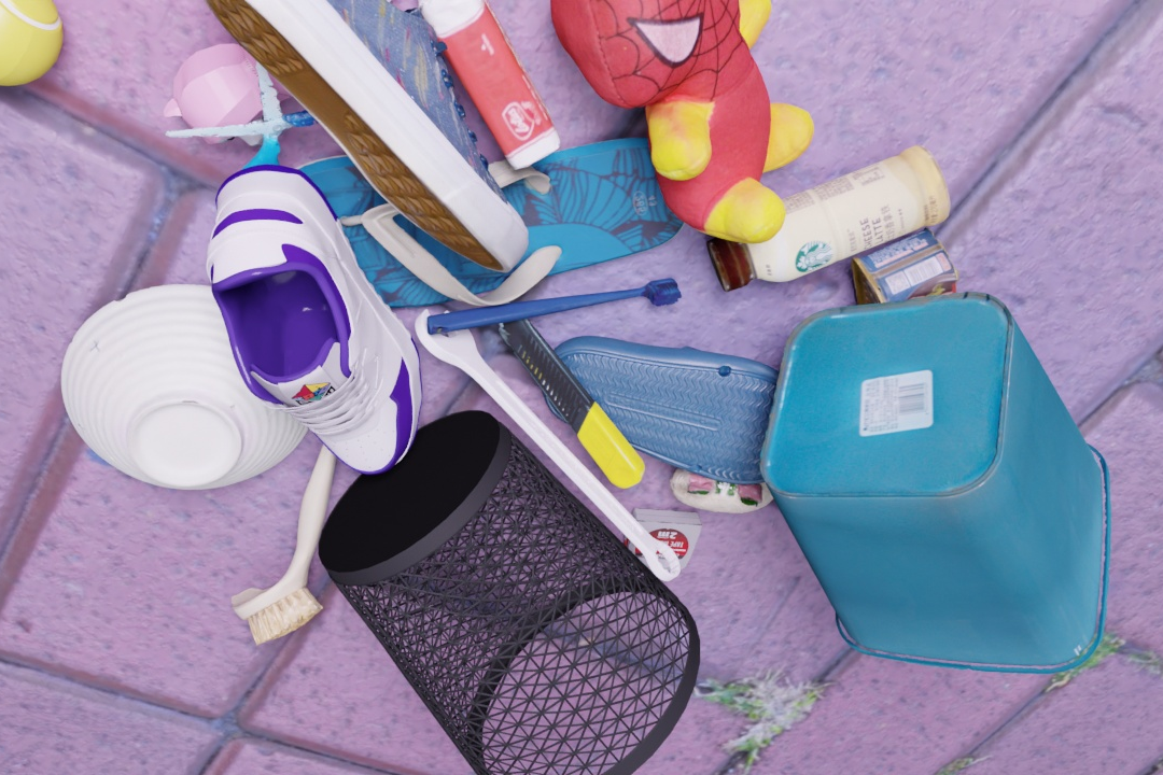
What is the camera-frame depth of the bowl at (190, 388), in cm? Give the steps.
Opposite edges: (106, 304), (231, 485)
Real size across the view ≈ 15.6 cm
Size in pixels = √((231 − 106)² + (485 − 304)²) = 220 px
Focal length ≈ 990 px
Depth = focal length × real size ÷ size in pixels = 990 × 15.6 ÷ 220 = 70.2 cm
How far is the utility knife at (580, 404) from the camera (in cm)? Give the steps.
Opposite edges: (507, 322), (637, 483)
Real size across the view ≈ 15.4 cm
Size in pixels = √((637 − 507)² + (483 − 322)²) = 207 px
Depth = focal length × real size ÷ size in pixels = 990 × 15.4 ÷ 207 = 73.7 cm
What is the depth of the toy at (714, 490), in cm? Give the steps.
Opposite edges: (669, 482), (772, 501)
Real size across the view ≈ 8.6 cm
Size in pixels = √((772 − 669)² + (501 − 482)²) = 105 px
Depth = focal length × real size ÷ size in pixels = 990 × 8.6 ÷ 105 = 81.1 cm
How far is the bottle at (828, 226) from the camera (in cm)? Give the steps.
Opposite edges: (715, 269), (943, 177)
Real size across the view ≈ 17.3 cm
Size in pixels = √((943 − 715)² + (269 − 177)²) = 246 px
Depth = focal length × real size ÷ size in pixels = 990 × 17.3 ÷ 246 = 69.6 cm
